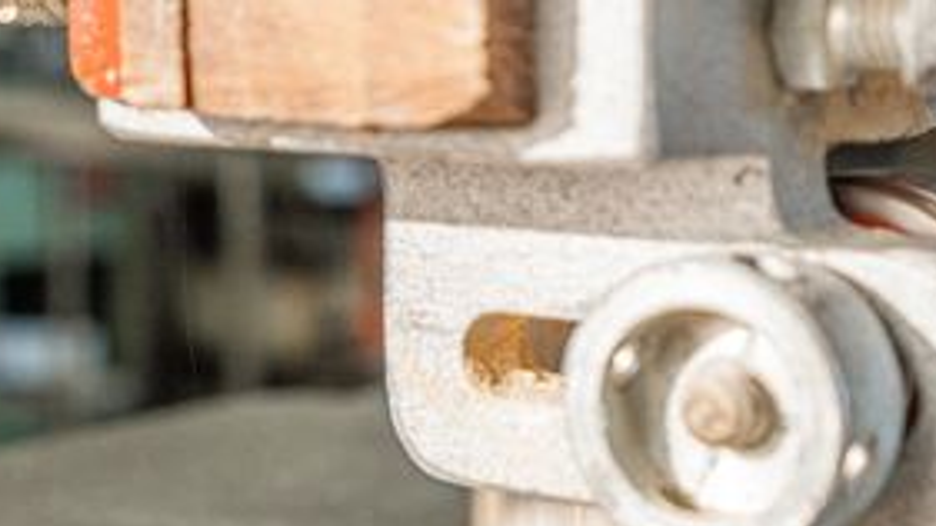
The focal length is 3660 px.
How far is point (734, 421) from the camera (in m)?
0.650
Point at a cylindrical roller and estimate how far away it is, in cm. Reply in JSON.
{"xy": [734, 407], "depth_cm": 64.9}
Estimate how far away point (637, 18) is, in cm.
65.3
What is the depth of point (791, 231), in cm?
67.5
